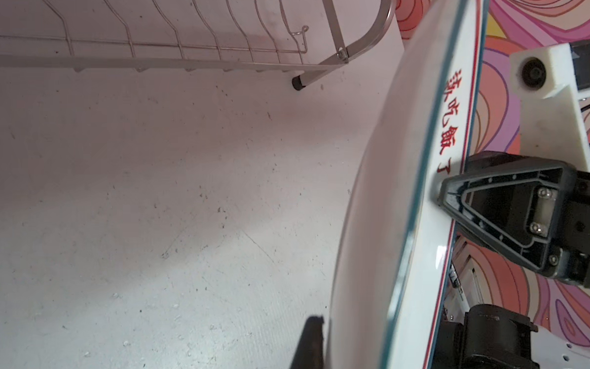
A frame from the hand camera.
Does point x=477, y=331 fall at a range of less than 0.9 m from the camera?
Yes.
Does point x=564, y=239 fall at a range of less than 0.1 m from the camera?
No.
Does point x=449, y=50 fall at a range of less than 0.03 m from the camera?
No.
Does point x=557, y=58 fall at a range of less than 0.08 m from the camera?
No.
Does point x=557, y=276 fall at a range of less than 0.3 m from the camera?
Yes.
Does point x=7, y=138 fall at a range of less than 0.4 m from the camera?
Yes.
